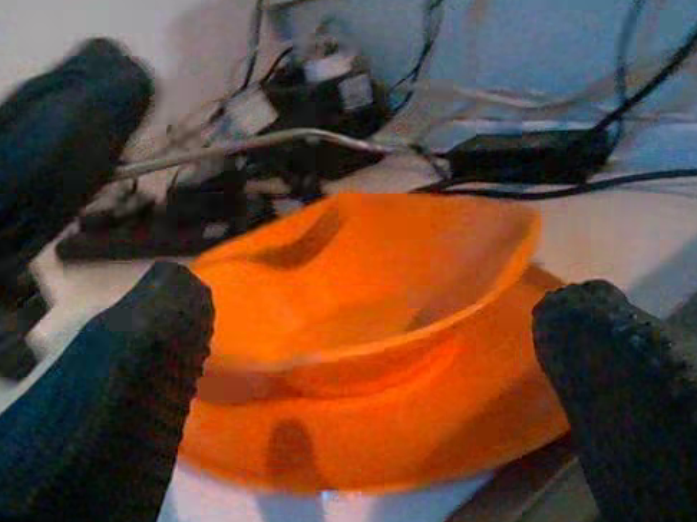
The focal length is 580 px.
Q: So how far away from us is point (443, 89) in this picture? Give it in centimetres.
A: around 60.3 centimetres
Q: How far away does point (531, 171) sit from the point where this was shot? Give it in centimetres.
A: around 49.0 centimetres
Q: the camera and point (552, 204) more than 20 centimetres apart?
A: yes
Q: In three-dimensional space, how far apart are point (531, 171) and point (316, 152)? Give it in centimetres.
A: around 24.8 centimetres
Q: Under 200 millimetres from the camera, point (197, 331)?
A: yes
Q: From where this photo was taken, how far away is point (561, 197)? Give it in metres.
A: around 0.457 metres
